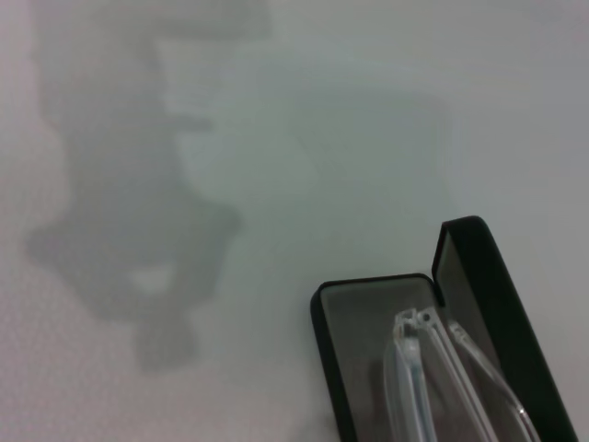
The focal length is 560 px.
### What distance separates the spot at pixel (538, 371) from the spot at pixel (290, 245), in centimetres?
They're about 13.9 cm apart.

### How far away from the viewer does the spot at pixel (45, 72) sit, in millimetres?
314 mm or so.

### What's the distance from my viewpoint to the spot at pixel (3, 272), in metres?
It's roughly 0.247 m from the lens.

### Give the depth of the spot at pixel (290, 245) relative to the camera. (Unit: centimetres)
Maybe 30.0 cm.

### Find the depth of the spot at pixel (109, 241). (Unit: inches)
That's 10.6 in.

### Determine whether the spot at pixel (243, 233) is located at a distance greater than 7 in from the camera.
Yes.

